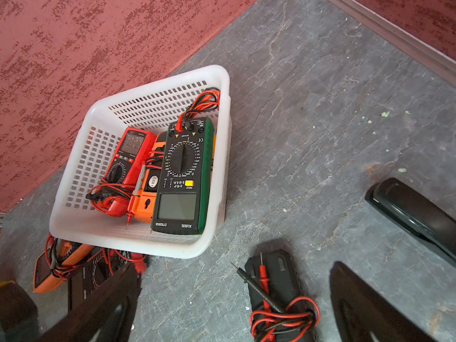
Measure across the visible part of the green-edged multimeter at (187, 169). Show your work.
Actual size ≈ 16.7 cm
Edge pixels: (176, 234), (196, 118)
Apparent size = √((196 - 176)² + (234 - 118)²) = 118 px
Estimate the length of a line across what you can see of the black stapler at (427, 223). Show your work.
Actual size ≈ 4.3 cm
Edge pixels: (416, 239), (439, 208)
Apparent size = √((439 - 416)² + (239 - 208)²) = 39 px
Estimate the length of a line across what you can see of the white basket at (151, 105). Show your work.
Actual size ≈ 26.8 cm
Edge pixels: (133, 251), (152, 82)
Apparent size = √((152 - 133)² + (251 - 82)²) = 170 px
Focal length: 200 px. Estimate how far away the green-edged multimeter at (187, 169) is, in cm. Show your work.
Distance from the camera = focal length · actual size / apparent size = 200 · 16.7 / 118 = 28.3 cm
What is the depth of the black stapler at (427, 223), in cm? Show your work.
Distance from the camera = focal length · actual size / apparent size = 200 · 4.3 / 39 = 22.1 cm
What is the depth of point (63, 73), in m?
0.459
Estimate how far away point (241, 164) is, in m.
0.357
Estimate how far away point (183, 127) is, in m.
0.325
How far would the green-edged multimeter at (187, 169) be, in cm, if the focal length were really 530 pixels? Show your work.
Distance from the camera = focal length · actual size / apparent size = 530 · 16.7 / 118 = 75.0 cm
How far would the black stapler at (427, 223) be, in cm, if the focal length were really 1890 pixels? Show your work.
Distance from the camera = focal length · actual size / apparent size = 1890 · 4.3 / 39 = 208.4 cm
